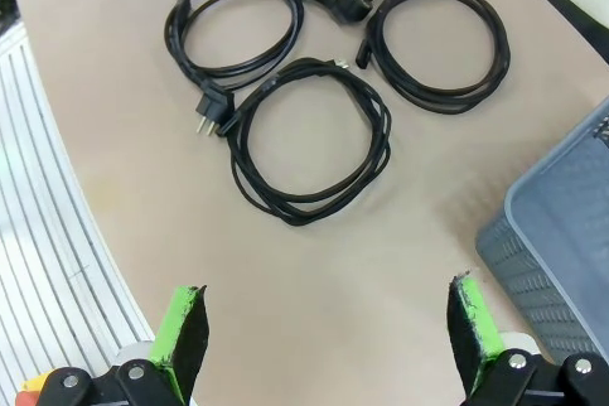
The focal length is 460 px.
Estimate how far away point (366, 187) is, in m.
0.445
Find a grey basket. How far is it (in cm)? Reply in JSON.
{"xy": [603, 245], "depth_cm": 40.8}
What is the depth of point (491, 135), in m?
0.457
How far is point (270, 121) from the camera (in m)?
0.474
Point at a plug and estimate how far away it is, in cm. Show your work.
Pixel: (216, 106)
Edges: (197, 106), (232, 113)
Span in pixels = sqrt((232 - 197)^2 + (113 - 106)^2) = 36 px
Real span ≈ 3.6 cm
Distance from the camera = focal length * real span / span in pixels = 460 * 3.6 / 36 = 46.0 cm
